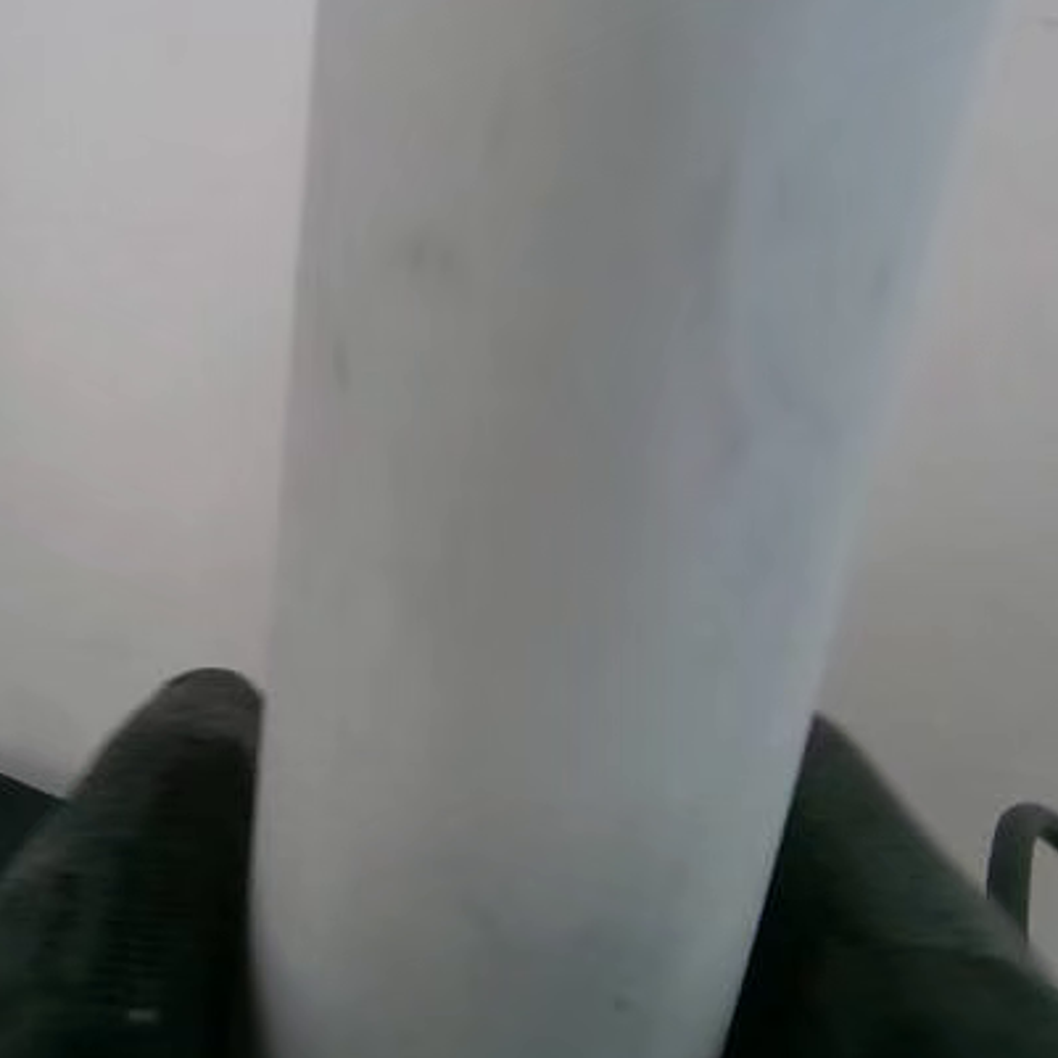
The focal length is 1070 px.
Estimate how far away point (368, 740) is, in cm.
5.9
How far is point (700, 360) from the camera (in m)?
0.06
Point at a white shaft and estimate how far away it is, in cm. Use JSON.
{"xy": [621, 186], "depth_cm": 5.9}
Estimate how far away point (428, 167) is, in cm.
6.1
